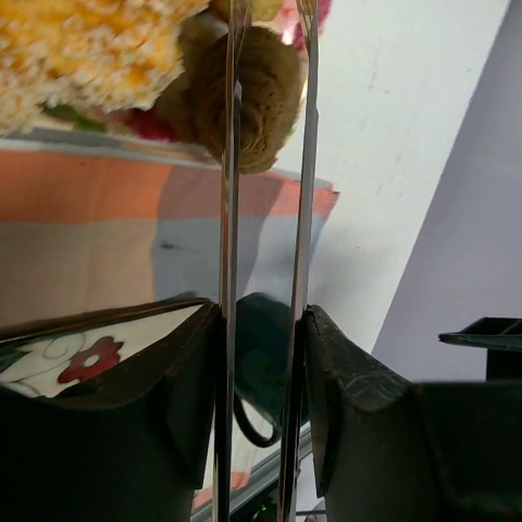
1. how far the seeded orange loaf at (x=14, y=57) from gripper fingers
~4.0 in
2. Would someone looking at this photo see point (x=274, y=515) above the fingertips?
no
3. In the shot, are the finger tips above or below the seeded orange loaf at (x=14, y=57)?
below
